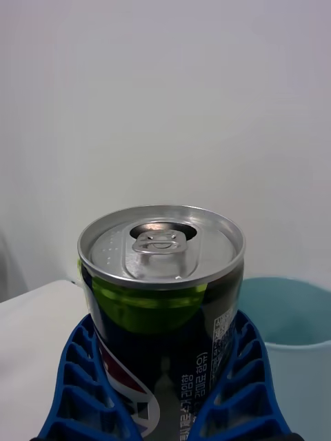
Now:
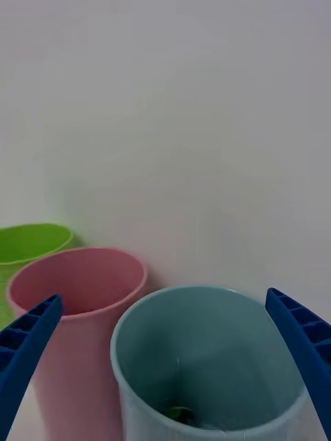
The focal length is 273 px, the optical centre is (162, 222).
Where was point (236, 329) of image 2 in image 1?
[296, 307]
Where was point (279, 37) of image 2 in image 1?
[307, 104]
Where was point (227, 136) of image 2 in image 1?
[276, 167]
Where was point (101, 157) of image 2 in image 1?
[176, 189]
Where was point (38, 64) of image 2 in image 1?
[123, 125]
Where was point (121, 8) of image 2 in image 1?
[191, 88]
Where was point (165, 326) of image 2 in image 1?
[241, 308]
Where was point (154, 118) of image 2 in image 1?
[219, 159]
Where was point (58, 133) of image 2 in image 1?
[139, 173]
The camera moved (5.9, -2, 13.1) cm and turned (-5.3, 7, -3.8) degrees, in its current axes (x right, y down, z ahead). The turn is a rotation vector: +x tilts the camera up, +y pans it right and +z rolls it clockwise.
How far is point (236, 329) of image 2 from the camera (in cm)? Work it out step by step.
Same point in image 1: (296, 307)
Lens distortion: small
Without the rotation = (296, 307) rotated by (5.3, -7, 3.8) degrees = (250, 284)
Disparity in y = 284 - 329 = -45 px
Pixels from centre = 284 - 222 = 62 px
Depth = (focal length * move down - pixels from centre * move ahead) / disparity = (273 * (-2) - 62 * 13.1) / (-45) = (-546 - 812.2) / (-45) = -1358.2 / (-45) = 30.2 cm
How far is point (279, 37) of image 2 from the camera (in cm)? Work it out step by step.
Same point in image 1: (307, 104)
Lens distortion: too large to triangulate
Depth ≈ 22.7 cm
